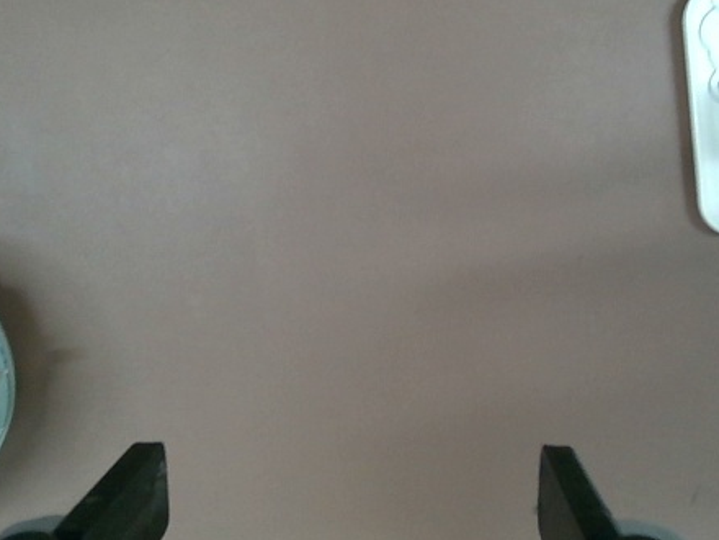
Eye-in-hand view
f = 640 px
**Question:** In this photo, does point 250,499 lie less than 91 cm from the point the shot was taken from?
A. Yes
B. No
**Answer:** A.

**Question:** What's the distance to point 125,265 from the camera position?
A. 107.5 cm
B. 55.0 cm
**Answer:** B.

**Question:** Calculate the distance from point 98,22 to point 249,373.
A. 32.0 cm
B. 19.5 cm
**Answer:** A.

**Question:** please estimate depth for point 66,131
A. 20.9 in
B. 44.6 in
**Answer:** A.

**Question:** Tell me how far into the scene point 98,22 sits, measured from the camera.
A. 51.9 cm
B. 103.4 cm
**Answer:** A.

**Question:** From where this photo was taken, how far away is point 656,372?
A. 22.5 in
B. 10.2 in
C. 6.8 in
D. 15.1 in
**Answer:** A.

